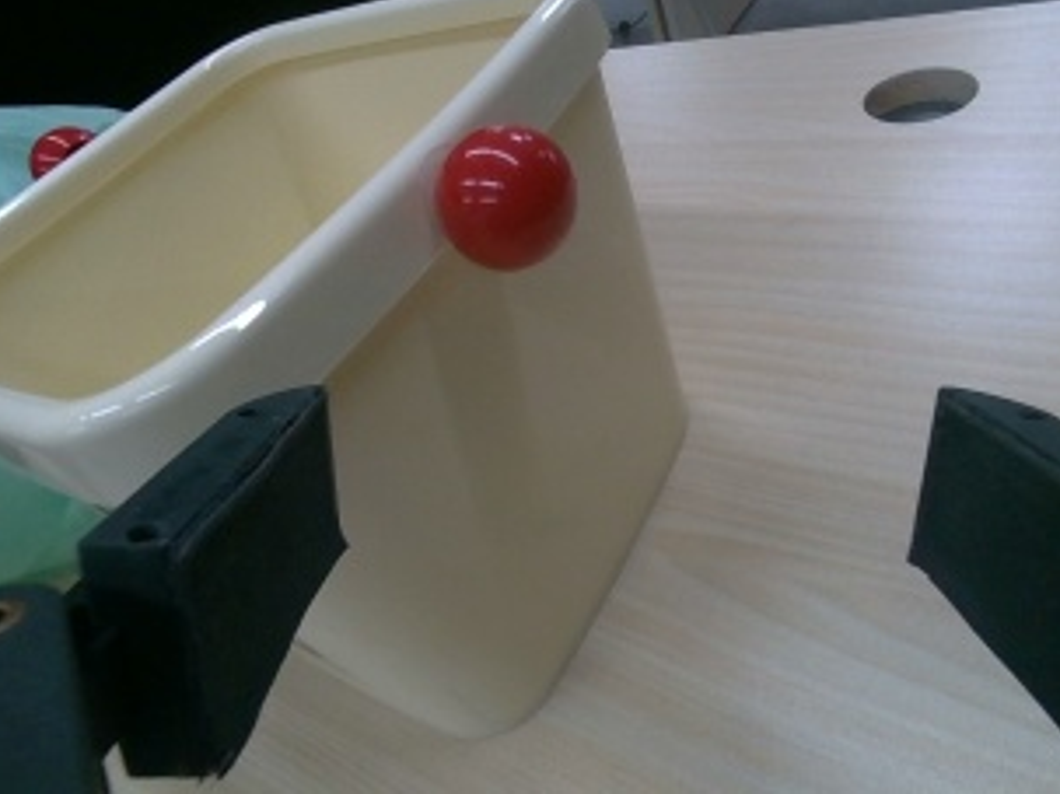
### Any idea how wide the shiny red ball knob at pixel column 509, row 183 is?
roughly 0.025m

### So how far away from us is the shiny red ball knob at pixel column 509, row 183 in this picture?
It's roughly 0.130m from the lens.

